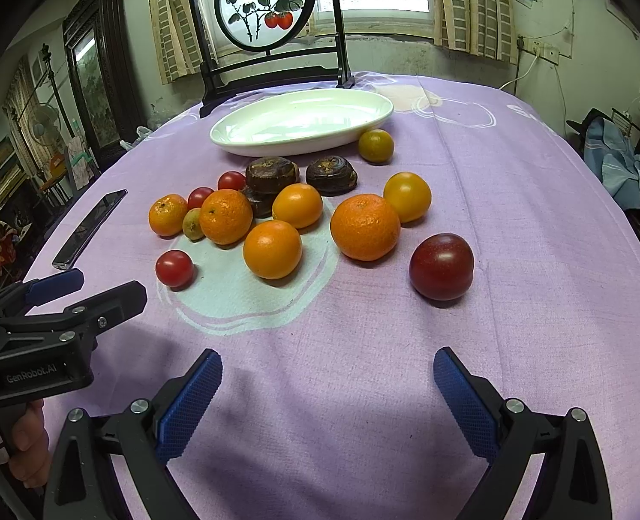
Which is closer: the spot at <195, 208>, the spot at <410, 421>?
the spot at <410, 421>

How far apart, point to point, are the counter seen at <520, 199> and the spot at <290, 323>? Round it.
24 cm

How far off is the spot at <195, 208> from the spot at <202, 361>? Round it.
16 cm

